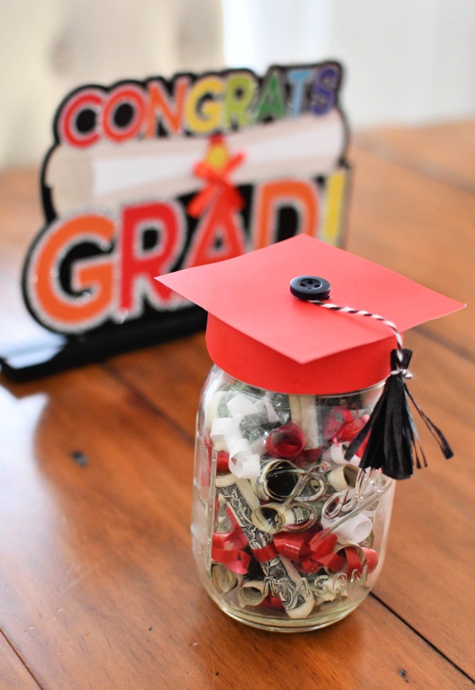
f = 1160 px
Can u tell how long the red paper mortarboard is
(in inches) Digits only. 4.6
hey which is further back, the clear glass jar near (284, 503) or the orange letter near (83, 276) orange letter
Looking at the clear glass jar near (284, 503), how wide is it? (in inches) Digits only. 3.2
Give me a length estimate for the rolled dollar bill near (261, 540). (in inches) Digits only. 2.6
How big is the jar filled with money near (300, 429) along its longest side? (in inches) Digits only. 6.1
